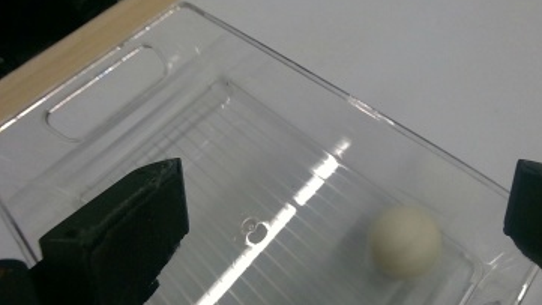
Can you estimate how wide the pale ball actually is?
roughly 3.6 cm

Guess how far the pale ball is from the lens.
The pale ball sits about 16.3 cm away.

